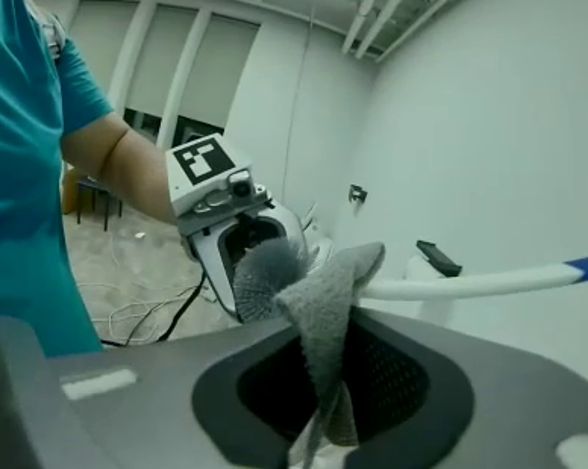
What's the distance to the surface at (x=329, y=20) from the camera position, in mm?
About 1829 mm.

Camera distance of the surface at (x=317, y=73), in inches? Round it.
About 86 in.

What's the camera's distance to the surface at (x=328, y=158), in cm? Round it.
About 253 cm.

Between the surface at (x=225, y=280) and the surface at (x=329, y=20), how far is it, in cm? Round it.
About 289 cm.

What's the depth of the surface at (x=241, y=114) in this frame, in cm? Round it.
About 243 cm.

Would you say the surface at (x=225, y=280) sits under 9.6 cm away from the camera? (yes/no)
No.

